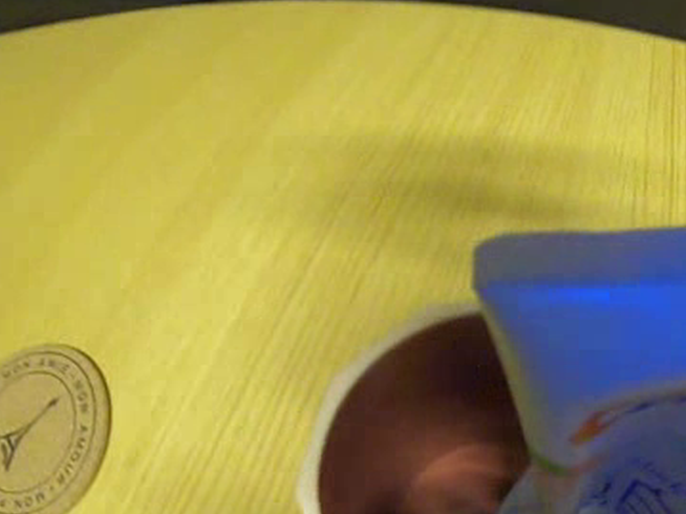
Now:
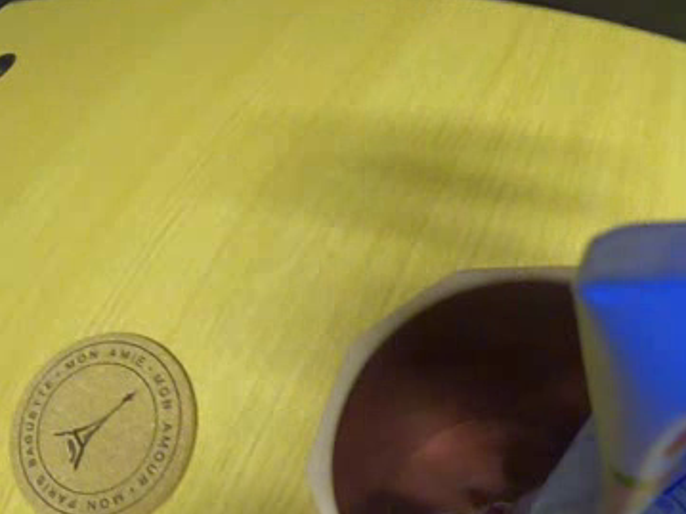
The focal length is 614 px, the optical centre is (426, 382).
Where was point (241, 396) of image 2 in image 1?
[151, 398]
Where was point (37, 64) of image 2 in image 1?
[2, 97]
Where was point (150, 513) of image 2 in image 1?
[67, 510]
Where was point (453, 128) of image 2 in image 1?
[369, 133]
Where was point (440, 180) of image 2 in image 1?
[351, 183]
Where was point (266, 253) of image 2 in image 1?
[183, 263]
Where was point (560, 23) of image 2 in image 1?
[490, 24]
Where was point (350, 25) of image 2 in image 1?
[284, 43]
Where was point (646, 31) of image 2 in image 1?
[577, 24]
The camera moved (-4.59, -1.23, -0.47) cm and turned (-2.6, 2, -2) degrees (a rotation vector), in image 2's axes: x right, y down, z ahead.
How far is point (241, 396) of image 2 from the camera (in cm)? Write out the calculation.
Same point in image 1: (151, 398)
Lens distortion: too large to triangulate
Depth by eye: about 22.6 cm
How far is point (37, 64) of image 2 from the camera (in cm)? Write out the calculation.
Same point in image 1: (2, 97)
Lens distortion: too large to triangulate
Depth by eye: about 33.2 cm
